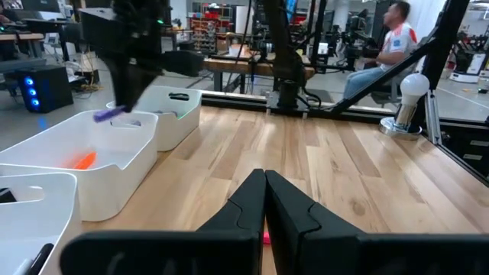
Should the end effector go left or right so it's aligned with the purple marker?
Left
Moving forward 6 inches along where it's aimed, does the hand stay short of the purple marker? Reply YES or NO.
YES
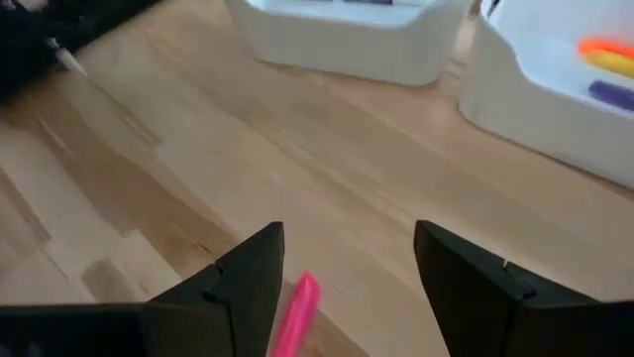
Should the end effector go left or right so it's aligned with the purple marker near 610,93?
Right
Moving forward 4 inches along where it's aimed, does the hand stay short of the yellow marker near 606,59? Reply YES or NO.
YES
